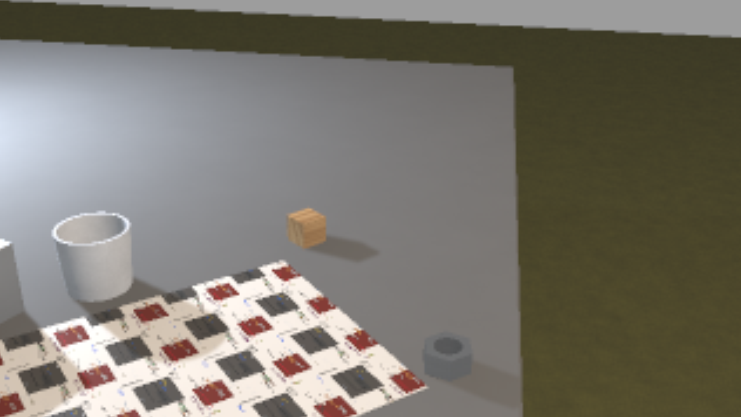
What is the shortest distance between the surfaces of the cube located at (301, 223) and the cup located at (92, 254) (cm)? Approx. 13.8 centimeters
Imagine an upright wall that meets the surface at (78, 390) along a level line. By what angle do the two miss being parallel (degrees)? Approx. 90 degrees
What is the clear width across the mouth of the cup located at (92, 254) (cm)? Approx. 5.2 centimeters
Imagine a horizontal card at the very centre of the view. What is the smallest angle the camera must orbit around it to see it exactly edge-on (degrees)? Approx. 25 degrees
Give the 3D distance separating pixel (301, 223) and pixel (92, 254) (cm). Approx. 17.8 centimeters
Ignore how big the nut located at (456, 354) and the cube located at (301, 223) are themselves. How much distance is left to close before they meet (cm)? Approx. 19.1 centimeters
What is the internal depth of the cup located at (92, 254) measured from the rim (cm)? Approx. 4.7 centimeters
